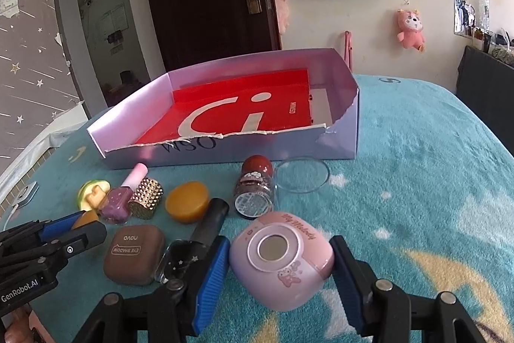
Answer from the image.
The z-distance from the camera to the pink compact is 4 in.
